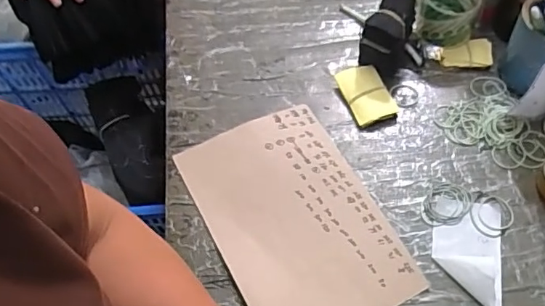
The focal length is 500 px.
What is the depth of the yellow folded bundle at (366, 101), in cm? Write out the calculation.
Edge pixels: (350, 67), (380, 122)
Real size ≈ 9.0 cm
Size in pixels = √((380 - 350)² + (122 - 67)²) = 63 px
Depth = focal length · real size / size in pixels = 500 · 9.0 / 63 = 71.4 cm
